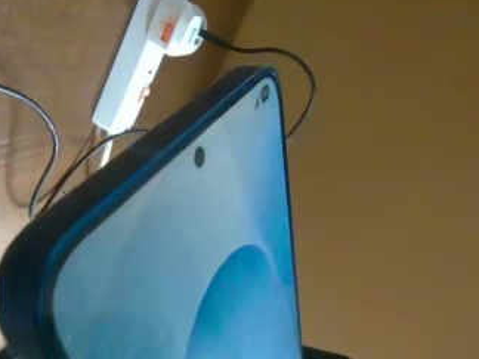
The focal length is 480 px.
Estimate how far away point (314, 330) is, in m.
0.920
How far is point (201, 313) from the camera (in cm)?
10.2
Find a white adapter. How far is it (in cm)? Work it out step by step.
Position in the image: (166, 22)
Endpoints: (126, 32), (182, 55)
Apparent size = sqrt((182 - 126)**2 + (55 - 32)**2) = 61 px
Real size ~ 5.6 cm
Distance from the camera = focal length * real size / apparent size = 480 * 5.6 / 61 = 44.1 cm
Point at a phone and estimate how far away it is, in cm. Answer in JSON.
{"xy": [147, 305], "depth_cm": 8.1}
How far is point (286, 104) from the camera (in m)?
0.820
